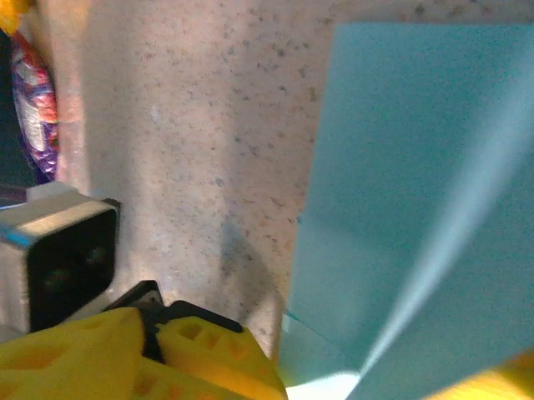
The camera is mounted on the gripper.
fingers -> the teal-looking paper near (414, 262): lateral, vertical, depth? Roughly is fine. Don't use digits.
right thirty-eight millimetres / up nineteen millimetres / forward four millimetres
